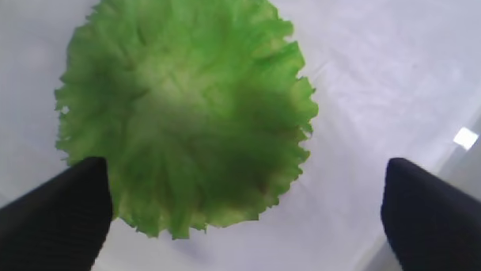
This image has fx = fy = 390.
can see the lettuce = Y.
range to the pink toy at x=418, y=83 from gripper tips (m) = Not visible.
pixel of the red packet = Not visible.
